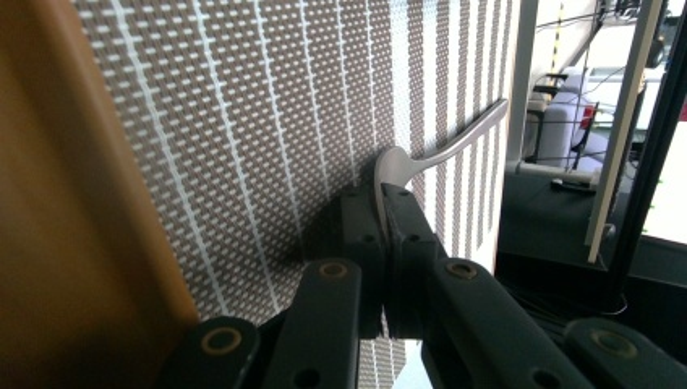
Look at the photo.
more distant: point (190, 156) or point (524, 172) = Point (524, 172)
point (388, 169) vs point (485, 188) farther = Point (485, 188)
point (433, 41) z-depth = 12.6 centimetres
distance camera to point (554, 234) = 168.2 centimetres
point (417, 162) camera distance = 13.4 centimetres
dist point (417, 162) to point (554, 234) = 185.1 centimetres
